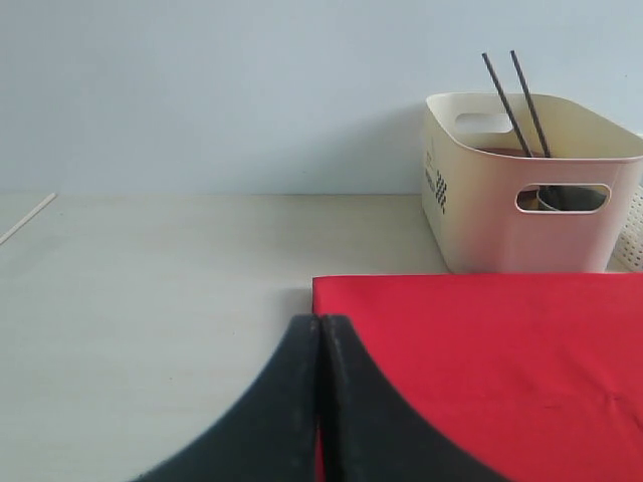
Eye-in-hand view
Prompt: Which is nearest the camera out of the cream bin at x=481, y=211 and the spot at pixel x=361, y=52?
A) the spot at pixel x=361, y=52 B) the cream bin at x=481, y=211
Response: B

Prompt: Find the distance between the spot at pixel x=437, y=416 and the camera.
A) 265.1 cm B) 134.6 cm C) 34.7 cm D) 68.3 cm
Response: C

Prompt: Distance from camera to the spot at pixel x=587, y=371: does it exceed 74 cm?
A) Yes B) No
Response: B

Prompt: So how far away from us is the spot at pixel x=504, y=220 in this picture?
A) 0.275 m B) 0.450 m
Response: B

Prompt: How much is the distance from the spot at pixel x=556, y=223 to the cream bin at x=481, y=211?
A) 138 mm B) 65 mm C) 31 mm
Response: B

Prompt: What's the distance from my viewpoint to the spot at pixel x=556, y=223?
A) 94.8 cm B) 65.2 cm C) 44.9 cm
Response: C

